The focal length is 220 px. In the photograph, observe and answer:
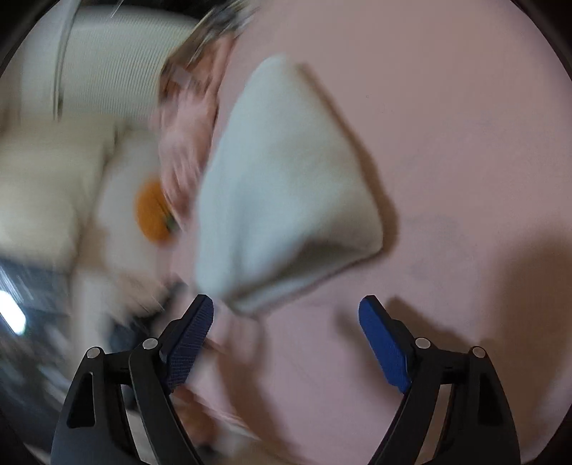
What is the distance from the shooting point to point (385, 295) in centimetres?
13.0

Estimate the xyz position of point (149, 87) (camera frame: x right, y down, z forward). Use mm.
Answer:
(-1016, -1143, 1110)

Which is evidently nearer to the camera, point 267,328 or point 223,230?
point 223,230

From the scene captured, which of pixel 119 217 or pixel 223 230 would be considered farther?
pixel 119 217

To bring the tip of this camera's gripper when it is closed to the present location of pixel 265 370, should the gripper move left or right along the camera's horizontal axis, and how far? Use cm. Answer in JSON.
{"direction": "left", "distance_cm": 2.5}

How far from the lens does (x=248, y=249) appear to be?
15.7 centimetres

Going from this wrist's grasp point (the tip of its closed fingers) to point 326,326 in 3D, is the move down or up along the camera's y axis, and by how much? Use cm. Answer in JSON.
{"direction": "down", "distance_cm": 3.5}

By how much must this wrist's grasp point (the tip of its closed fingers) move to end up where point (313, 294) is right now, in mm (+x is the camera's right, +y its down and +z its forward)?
(24, 12, 59)

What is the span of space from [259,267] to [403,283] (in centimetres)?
10.0

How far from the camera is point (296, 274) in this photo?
185 millimetres

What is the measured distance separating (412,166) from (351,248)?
6.8cm

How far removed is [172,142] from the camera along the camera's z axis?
0.655 meters

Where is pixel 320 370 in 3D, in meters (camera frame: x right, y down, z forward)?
(0.031, 0.114, 0.164)

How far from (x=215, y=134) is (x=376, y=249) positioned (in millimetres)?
661

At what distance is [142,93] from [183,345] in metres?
1.888

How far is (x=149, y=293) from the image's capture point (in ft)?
2.258

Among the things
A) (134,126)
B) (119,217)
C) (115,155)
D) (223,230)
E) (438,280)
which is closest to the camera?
(438,280)

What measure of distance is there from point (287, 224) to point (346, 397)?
0.461 feet

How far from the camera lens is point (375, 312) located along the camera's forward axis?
0.318ft

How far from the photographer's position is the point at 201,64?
800 mm

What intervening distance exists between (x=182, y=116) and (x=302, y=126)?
2.450 feet

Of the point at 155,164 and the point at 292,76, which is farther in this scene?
the point at 155,164

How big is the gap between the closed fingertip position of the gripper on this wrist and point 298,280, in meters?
0.059

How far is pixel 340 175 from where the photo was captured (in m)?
0.124

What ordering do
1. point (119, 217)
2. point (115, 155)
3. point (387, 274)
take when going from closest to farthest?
point (387, 274) < point (119, 217) < point (115, 155)

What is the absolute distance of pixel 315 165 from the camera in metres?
0.124

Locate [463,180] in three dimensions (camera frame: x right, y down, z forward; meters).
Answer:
(0.101, -0.033, 0.090)
